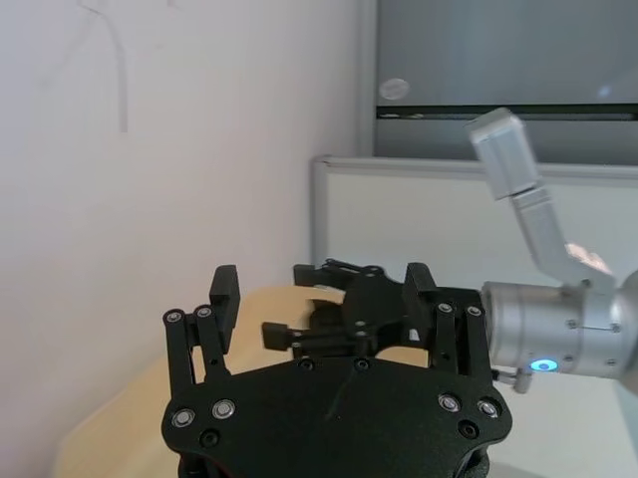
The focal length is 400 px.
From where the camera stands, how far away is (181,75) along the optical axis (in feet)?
1.51

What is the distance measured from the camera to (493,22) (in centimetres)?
80.2

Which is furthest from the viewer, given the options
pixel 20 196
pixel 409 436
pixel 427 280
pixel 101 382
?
pixel 101 382

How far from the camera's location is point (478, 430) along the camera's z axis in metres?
0.10

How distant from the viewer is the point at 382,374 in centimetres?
10.9

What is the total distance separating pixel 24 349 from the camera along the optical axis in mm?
345

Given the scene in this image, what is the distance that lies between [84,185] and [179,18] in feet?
0.73

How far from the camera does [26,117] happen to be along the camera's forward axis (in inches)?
12.64

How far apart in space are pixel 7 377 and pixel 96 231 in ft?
0.48

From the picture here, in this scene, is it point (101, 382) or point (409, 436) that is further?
point (101, 382)

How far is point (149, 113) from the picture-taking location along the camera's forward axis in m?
0.43

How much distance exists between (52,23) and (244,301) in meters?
0.35

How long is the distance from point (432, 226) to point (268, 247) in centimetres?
30.3

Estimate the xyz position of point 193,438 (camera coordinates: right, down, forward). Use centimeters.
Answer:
(-3.0, 4.7, 9.4)

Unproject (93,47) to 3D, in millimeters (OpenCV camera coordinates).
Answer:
(-211, -183, 362)

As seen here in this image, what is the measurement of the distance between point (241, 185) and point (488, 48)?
0.62 meters

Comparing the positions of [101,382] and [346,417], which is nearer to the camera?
[346,417]

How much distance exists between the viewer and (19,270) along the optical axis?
13.10 inches

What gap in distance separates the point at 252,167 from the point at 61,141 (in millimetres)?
295

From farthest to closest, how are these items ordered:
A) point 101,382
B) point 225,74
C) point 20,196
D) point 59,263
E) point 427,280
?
1. point 225,74
2. point 101,382
3. point 59,263
4. point 20,196
5. point 427,280

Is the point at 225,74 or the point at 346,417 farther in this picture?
the point at 225,74

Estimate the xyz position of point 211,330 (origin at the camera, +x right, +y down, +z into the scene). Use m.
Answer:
(-0.039, 0.032, 0.143)

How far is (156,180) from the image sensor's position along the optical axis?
451mm
